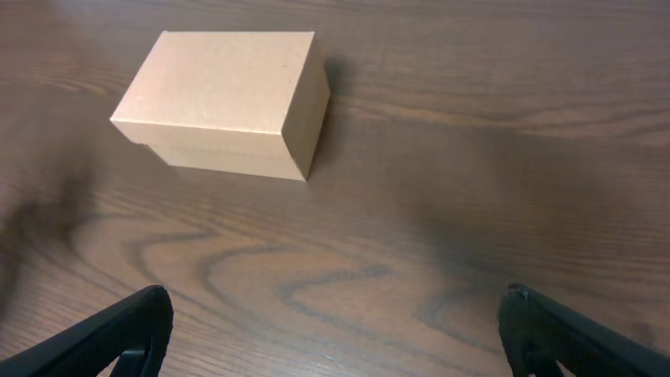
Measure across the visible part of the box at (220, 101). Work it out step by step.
True size ~ 15.6 cm
Edge pixels: (213, 169), (228, 32)
Size in pixels = sqrt((228 - 213)**2 + (169 - 32)**2) = 138 px
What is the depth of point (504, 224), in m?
0.333
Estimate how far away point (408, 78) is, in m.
0.437
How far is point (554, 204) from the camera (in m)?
0.333
